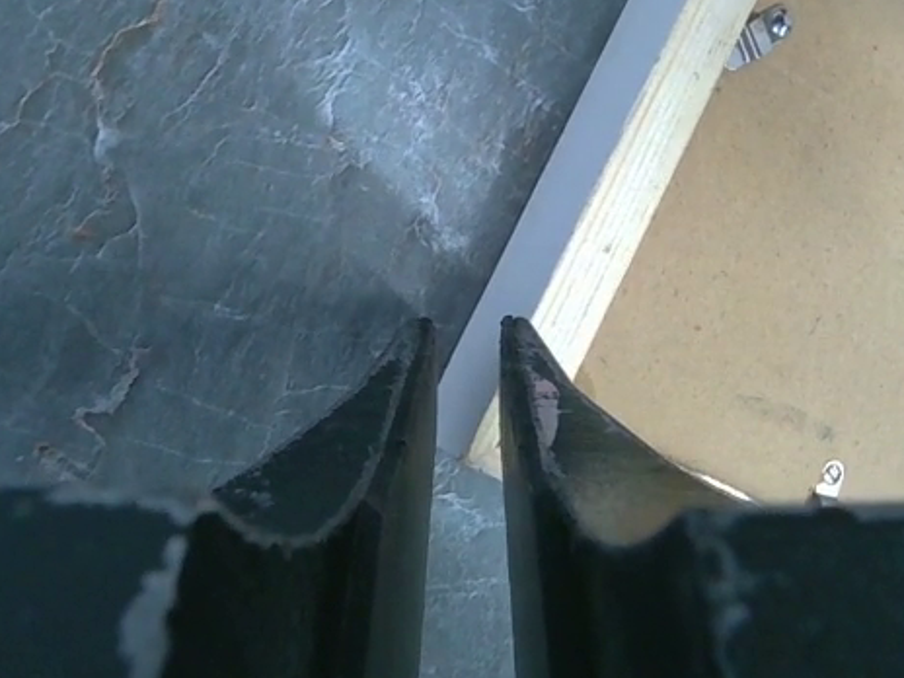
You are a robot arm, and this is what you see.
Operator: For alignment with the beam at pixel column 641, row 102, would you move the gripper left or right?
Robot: right
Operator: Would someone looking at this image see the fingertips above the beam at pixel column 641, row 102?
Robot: No
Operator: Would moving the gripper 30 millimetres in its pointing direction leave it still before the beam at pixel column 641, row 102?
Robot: Yes
